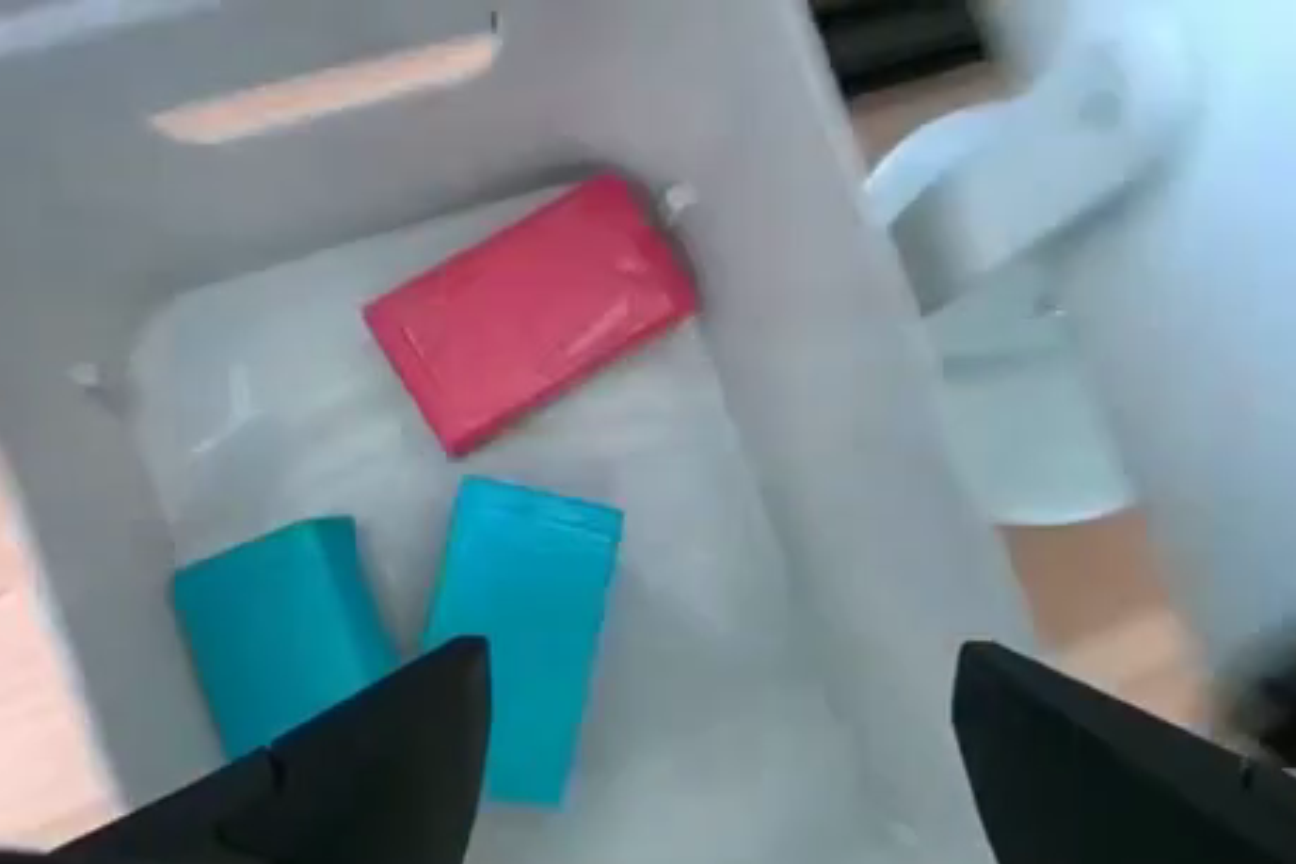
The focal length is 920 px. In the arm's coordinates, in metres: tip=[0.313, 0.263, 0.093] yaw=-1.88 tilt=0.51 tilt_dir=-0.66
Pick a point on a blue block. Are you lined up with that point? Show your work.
Blue block: pixel (292, 648)
Spot straight below the gripper: (602, 656)
Gap right in the picture ≈ -0.062 m
Gap up in the picture ≈ 0.002 m
Picture right, in the arm's axes = (cos(yaw), sin(yaw)) = (cos(-1.88), sin(-1.88)) = (-0.304, -0.953)
Picture up, in the arm's axes = (-sin(yaw), cos(yaw)) = (0.953, -0.304)
Move = gap right × picture right + gap up × picture up = -0.062 × (-0.304, -0.953) + 0.002 × (0.953, -0.304) = (0.021, 0.058) m
Target = tip + move = (0.313, 0.263) + (0.021, 0.058) = (0.334, 0.321) m
Distance to move = √(0.021² + 0.058²) = 0.062 m
Lined up (within 0.02 m)? 0.062 ≥ 0.02, so no
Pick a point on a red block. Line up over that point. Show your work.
Red block: pixel (543, 300)
Spot straight below the gripper: (602, 656)
Gap right in the picture ≈ -0.016 m
Gap up in the picture ≈ 0.073 m
Picture right, in the arm's axes = (cos(yaw), sin(yaw)) = (cos(-1.88), sin(-1.88)) = (-0.304, -0.953)
Picture up, in the arm's axes = (-sin(yaw), cos(yaw)) = (0.953, -0.304)
Move = gap right × picture right + gap up × picture up = -0.016 × (-0.304, -0.953) + 0.073 × (0.953, -0.304) = (0.074, -0.007) m
Target = tip + move = (0.313, 0.263) + (0.074, -0.007) = (0.387, 0.256) m
Distance to move = √(0.074² + (-0.007)²) = 0.074 m
Lined up already (within 0.02 m)? 0.074 ≥ 0.02, so no
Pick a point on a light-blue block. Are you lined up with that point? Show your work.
Light-blue block: pixel (529, 546)
Spot straight below the gripper: (602, 656)
Gap right in the picture ≈ -0.017 m
Gap up in the picture ≈ 0.022 m
Picture right, in the arm's axes = (cos(yaw), sin(yaw)) = (cos(-1.88), sin(-1.88)) = (-0.304, -0.953)
Picture up, in the arm's axes = (-sin(yaw), cos(yaw)) = (0.953, -0.304)
Move = gap right × picture right + gap up × picture up = -0.017 × (-0.304, -0.953) + 0.022 × (0.953, -0.304) = (0.026, 0.010) m
Target = tip + move = (0.313, 0.263) + (0.026, 0.010) = (0.339, 0.273) m
Distance to move = √(0.026² + 0.010²) = 0.028 m
Lined up (within 0.02 m)? 0.028 ≥ 0.02, so no
